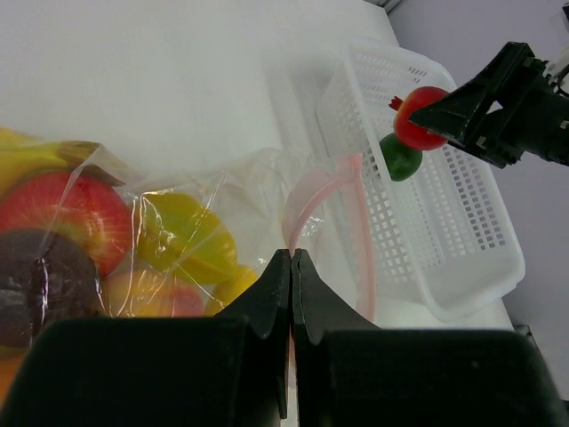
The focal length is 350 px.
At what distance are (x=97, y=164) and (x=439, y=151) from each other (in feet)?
1.63

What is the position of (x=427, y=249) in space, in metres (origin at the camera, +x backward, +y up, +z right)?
(-0.544, -0.056, 0.217)

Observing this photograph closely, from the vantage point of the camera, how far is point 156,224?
0.913ft

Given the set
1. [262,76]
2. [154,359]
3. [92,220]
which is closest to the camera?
[154,359]

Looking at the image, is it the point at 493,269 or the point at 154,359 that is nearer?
the point at 154,359

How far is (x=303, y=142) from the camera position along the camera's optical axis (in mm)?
461

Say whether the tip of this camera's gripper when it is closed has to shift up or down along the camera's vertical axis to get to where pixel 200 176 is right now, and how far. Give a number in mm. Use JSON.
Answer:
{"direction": "up", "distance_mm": 58}

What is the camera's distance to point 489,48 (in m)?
0.63

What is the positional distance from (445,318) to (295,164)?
9.60 inches

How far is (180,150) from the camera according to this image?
0.36m

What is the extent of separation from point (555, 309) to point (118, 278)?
0.71 m

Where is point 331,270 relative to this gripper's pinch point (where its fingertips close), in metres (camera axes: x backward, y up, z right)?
(-0.272, -0.050, 0.050)

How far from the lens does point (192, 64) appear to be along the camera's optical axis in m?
0.40

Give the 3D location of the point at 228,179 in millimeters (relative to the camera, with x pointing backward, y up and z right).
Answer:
(-376, 38, -66)

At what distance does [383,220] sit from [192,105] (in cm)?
24.6

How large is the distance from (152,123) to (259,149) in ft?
0.40

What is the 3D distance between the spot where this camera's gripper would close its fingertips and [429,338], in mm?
117

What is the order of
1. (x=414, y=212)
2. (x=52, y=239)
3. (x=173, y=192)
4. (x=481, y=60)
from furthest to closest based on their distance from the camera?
(x=481, y=60) → (x=414, y=212) → (x=173, y=192) → (x=52, y=239)

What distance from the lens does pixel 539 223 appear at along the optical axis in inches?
24.07

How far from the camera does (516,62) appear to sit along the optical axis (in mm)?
327

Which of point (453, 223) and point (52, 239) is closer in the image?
point (52, 239)

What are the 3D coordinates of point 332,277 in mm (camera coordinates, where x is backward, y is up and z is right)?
(-419, -76, 52)

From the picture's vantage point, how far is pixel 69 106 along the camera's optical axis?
1.007 ft

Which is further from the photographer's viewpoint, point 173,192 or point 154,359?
point 173,192

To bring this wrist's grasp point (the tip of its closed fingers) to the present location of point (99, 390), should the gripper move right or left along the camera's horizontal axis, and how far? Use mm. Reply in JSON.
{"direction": "left", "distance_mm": 18}

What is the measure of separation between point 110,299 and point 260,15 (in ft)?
1.42

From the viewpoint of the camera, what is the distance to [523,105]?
1.084 ft
